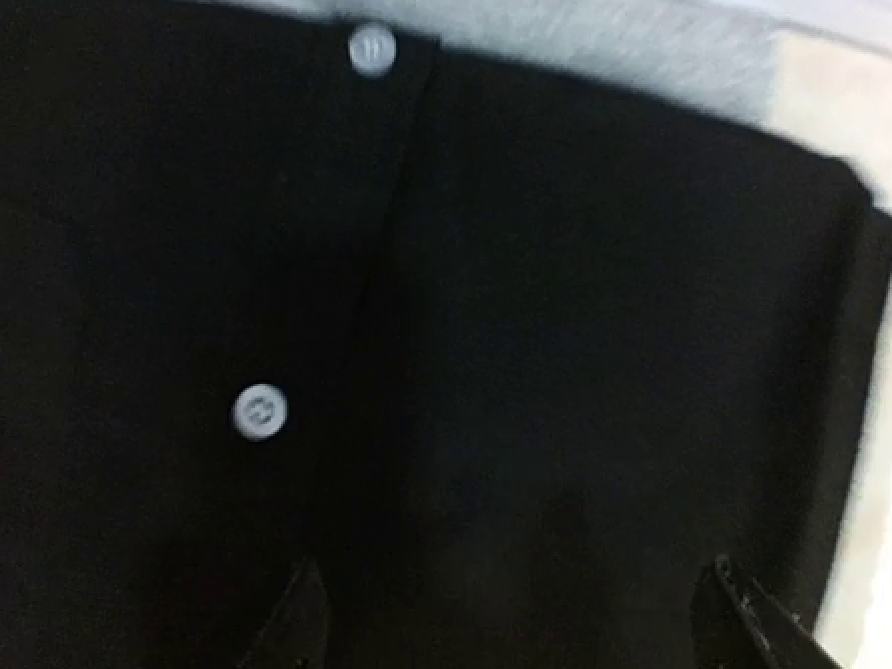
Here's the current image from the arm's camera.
Compared with the fingertips, the black cloth seen at (x=559, y=314) sits off to the side by 1.1 centimeters to the right.
Compared with the fingertips, the white button seen at (x=260, y=414) sits off to the side by 5.6 centimeters to the left.
Compared with the fingertips, the silver button seen at (x=372, y=45) sits off to the side by 3.4 centimeters to the left.
In the tool frame, the up-or-down offset from the tool line to the black cloth seen at (x=559, y=314) is 0.7 centimeters up.
Looking down the gripper's axis, the fingertips are behind the black cloth seen at (x=559, y=314) by 7.3 centimeters.
Looking down the gripper's axis, the fingertips are behind the silver button seen at (x=372, y=45) by 10.7 centimeters.
